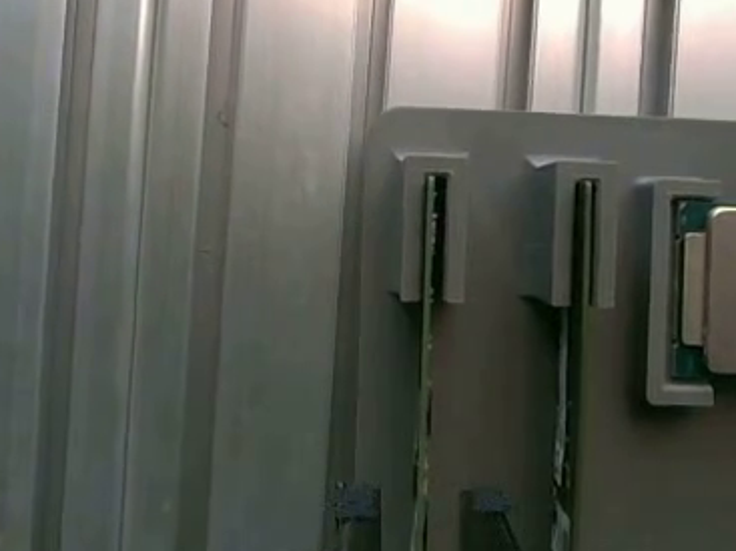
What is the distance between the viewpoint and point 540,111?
0.215m

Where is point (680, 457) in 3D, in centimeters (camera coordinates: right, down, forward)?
(8.4, 4.9, 21.4)

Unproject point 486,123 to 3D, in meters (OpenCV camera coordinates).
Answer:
(0.032, -0.041, 0.210)

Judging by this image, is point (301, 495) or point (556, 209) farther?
point (301, 495)

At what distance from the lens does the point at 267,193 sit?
0.215 metres

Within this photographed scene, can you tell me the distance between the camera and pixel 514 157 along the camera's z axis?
21.0 centimetres

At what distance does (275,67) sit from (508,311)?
0.299ft

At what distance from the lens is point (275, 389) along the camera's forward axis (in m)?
0.218

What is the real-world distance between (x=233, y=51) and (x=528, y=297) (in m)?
0.104

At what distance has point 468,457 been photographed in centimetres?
21.3

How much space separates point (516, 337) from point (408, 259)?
0.139 ft

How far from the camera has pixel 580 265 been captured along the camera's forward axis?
7.29 inches

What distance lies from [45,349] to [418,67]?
12.7 centimetres

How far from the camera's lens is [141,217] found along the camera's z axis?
0.705 feet

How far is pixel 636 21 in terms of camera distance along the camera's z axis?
0.215 m

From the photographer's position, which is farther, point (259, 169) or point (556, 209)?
point (259, 169)

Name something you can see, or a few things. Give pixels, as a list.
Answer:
- ram (424,331)
